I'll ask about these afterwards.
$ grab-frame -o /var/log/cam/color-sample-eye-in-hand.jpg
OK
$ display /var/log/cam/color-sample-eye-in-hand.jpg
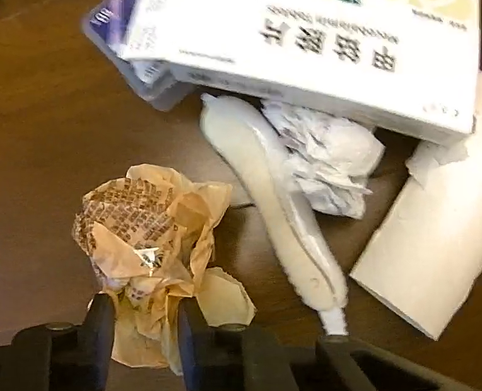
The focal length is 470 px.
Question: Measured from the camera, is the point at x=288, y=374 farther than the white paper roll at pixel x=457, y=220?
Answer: Nope.

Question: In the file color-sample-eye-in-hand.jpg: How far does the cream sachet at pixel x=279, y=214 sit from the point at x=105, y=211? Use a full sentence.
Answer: The cream sachet at pixel x=279, y=214 lies at a distance from the point at x=105, y=211 of about 9.1 centimeters.

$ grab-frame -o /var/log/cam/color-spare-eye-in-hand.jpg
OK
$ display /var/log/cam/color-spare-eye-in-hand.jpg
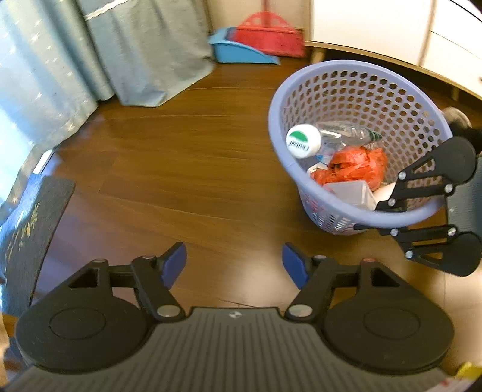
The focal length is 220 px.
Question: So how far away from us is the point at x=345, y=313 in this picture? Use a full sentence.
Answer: The distance from the camera to the point at x=345, y=313 comes out to 5.5 centimeters.

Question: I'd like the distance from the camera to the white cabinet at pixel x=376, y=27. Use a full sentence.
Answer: The distance from the camera to the white cabinet at pixel x=376, y=27 comes out to 42.0 centimeters.

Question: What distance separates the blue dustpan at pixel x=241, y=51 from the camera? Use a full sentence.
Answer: From the viewpoint of this photo, the blue dustpan at pixel x=241, y=51 is 69.4 centimeters away.

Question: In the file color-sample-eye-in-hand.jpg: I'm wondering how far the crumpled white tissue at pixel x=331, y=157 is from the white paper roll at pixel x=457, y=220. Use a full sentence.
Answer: The Euclidean distance from the white paper roll at pixel x=457, y=220 to the crumpled white tissue at pixel x=331, y=157 measures 6.3 centimeters.

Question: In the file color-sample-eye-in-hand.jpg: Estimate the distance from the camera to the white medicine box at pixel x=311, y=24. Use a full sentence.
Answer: The distance between the lens and the white medicine box at pixel x=311, y=24 is 19.0 centimeters.

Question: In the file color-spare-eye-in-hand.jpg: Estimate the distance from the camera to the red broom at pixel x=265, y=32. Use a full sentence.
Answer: The depth of the red broom at pixel x=265, y=32 is 66.7 centimeters.

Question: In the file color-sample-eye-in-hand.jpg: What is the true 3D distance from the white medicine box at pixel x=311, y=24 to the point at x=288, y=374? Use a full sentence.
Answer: In the real scene, the white medicine box at pixel x=311, y=24 and the point at x=288, y=374 are separated by 15.1 centimeters, point to point.

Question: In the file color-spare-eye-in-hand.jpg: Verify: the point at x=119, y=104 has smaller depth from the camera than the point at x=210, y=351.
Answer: Nope.

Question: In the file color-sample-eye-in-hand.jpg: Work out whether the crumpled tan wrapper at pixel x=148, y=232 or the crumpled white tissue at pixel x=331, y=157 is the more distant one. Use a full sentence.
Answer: Given the crumpled tan wrapper at pixel x=148, y=232 and the crumpled white tissue at pixel x=331, y=157, the farther one from the lens is the crumpled white tissue.

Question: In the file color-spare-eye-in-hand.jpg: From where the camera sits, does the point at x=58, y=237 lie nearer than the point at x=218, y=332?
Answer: Nope.

